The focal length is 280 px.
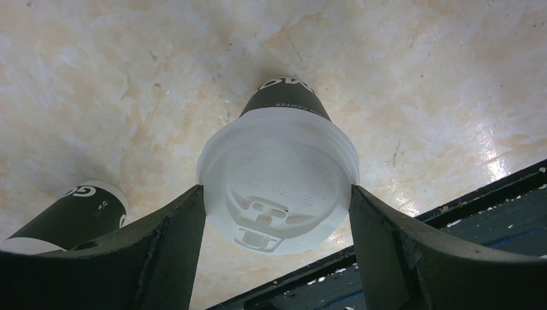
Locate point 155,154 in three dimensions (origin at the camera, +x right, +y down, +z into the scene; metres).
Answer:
(-0.130, 0.000, 0.293)

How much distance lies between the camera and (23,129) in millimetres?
281

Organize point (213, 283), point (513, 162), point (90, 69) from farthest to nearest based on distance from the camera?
point (213, 283)
point (513, 162)
point (90, 69)

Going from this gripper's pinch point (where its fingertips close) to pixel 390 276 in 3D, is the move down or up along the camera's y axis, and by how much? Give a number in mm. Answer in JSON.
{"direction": "down", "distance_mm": 21}

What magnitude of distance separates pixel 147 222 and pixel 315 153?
0.076 meters

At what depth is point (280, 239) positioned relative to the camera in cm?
15.7

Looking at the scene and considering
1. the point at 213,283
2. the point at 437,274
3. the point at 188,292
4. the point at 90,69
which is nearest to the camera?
the point at 437,274

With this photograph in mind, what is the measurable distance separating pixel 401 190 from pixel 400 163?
3.8 cm

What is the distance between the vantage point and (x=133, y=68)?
24.4cm

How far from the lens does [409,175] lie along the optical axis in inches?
11.73

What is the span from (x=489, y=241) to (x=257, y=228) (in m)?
0.341

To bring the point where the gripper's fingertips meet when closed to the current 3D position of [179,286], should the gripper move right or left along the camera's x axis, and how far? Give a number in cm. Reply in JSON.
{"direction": "left", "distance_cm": 3.7}

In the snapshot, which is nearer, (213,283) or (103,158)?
(103,158)

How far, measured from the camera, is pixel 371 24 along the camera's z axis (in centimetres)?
22.0

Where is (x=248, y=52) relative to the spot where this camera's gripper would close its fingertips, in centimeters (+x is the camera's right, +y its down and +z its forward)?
(-2.5, -10.5, 8.5)

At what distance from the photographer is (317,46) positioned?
0.754 feet

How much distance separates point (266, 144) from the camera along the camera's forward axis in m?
0.129

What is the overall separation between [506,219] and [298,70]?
30.4cm

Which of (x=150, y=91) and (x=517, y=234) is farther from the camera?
(x=517, y=234)

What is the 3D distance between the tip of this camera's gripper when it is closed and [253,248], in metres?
0.039

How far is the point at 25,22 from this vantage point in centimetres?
22.6

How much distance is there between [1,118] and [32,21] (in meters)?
0.115

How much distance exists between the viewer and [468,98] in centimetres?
25.0

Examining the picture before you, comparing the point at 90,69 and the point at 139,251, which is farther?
the point at 90,69

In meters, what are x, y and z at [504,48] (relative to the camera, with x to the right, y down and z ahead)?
(0.185, -0.088, 0.226)

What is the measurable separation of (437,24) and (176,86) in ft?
0.736

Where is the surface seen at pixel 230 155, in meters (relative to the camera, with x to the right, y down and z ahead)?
(-0.023, 0.000, 0.134)
